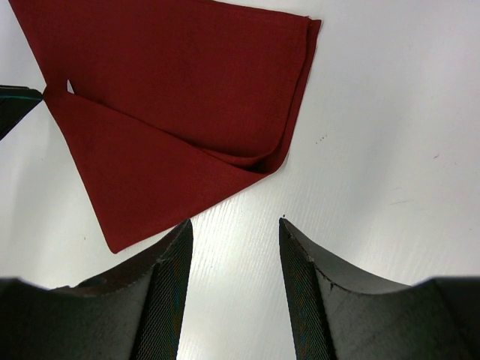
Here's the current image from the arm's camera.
1. Would lining up on the dark red napkin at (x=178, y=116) mean heading right?
No
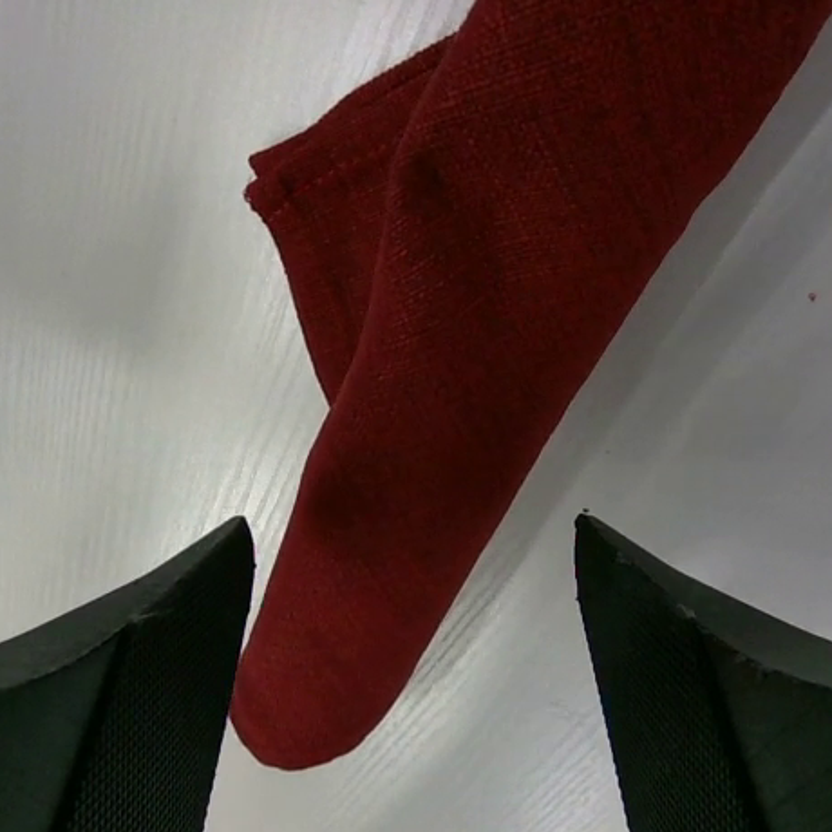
2. Would lining up on the dark red napkin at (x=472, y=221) mean heading right?
Yes
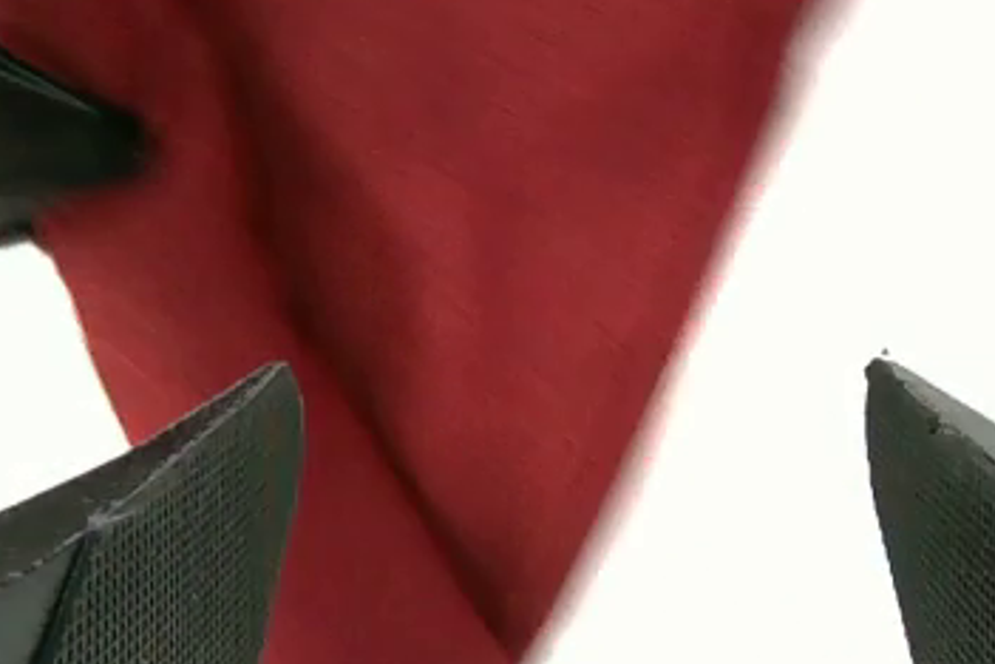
3. Would lining up on the dark red napkin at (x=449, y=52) mean heading right?
No
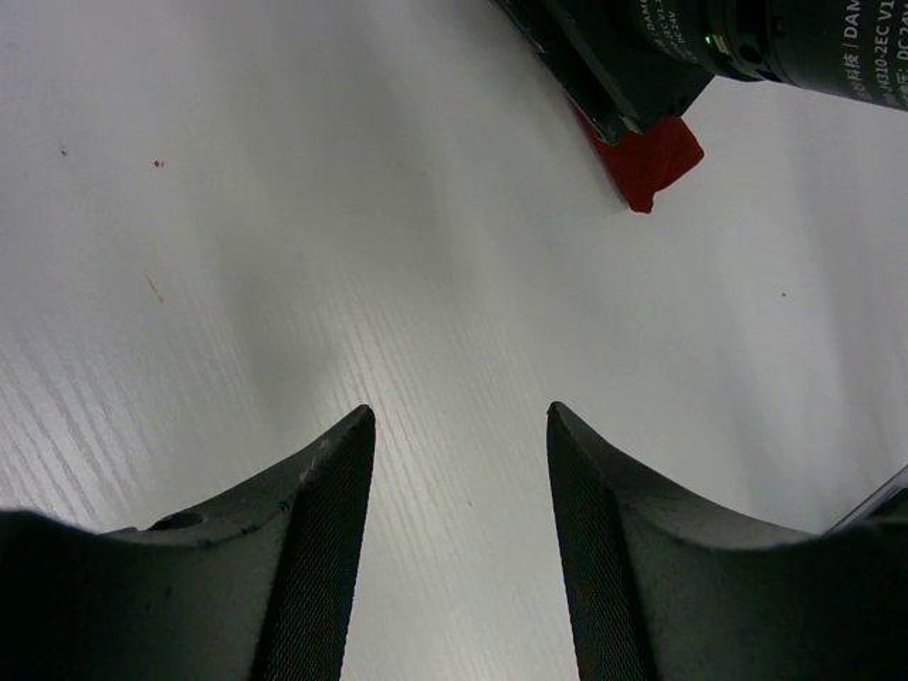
4. Would lining up on the dark red napkin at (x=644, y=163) mean heading right?
Yes
